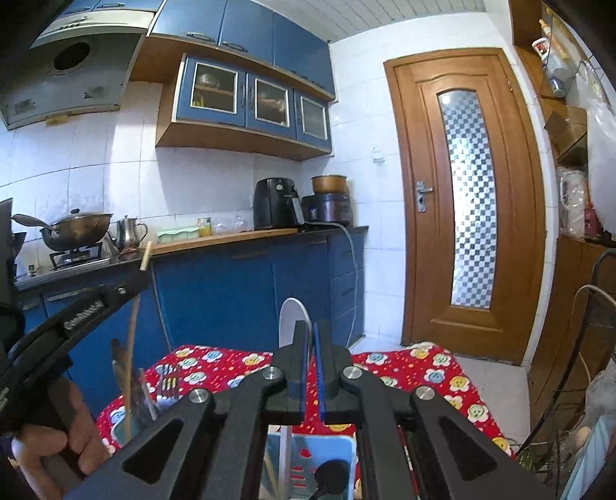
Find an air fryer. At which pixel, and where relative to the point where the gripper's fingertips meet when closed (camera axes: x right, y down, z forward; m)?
(275,203), offset (-0.169, -0.360, 1.038)

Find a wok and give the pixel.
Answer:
(77, 230)

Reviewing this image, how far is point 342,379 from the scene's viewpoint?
0.08 meters

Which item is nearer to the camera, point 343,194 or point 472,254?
point 472,254

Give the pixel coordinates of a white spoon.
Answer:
(291,319)

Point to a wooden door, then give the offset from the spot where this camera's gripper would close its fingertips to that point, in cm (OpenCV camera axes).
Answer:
(469, 200), offset (87.7, -40.1, 90.8)

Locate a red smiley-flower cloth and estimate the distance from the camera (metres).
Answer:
(404,369), 0.350 metres

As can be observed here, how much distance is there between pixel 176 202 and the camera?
1.05m

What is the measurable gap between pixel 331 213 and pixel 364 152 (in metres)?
0.48

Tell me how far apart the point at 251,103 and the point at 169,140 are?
455mm

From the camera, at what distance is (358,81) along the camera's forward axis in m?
1.25

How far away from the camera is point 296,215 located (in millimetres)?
1161

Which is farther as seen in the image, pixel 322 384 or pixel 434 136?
pixel 434 136

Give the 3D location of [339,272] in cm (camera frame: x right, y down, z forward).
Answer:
(17.0, 3.0, 131.1)

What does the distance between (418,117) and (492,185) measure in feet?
1.92

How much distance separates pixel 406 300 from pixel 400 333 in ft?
0.80

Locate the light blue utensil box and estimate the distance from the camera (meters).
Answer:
(308, 462), 0.140 meters

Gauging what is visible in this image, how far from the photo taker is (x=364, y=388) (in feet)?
0.23

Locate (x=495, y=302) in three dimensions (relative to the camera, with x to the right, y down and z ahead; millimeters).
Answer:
(1052, 197, 1013)

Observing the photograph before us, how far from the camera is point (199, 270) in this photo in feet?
2.30

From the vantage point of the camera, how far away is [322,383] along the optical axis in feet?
0.25

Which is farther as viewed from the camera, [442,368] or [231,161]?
[231,161]

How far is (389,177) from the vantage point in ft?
4.31
